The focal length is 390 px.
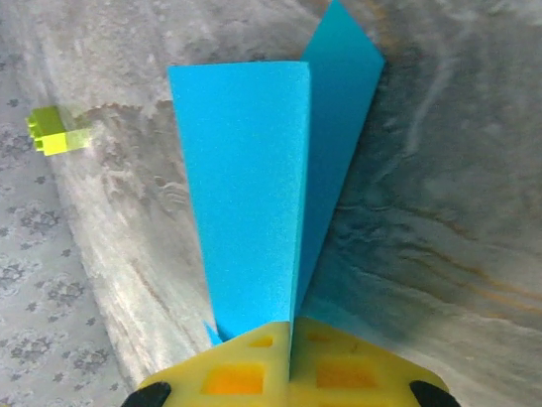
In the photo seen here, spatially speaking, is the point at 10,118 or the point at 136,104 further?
the point at 10,118

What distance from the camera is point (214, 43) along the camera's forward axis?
0.12 metres

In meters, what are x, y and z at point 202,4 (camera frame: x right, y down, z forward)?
(-0.020, -0.059, 0.114)

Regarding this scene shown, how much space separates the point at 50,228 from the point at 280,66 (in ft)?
1.99

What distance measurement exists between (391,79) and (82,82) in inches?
9.53

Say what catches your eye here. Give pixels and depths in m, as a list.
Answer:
- paper [256,183]: 0.110 m
- small lime block [52,132]: 0.352 m

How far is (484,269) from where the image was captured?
0.225 feet

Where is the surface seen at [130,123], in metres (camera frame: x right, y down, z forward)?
(-0.073, -0.041, 0.202)

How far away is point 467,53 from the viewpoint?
59mm

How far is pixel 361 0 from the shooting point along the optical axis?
7.1cm

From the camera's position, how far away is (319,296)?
11.3cm

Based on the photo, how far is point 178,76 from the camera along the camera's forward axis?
12.5 cm

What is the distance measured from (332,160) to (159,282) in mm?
199

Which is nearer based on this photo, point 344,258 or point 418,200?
point 418,200

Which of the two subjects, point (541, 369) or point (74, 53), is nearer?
point (541, 369)

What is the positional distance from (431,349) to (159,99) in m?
0.14

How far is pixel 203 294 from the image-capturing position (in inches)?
7.61

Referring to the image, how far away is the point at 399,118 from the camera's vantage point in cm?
7.3
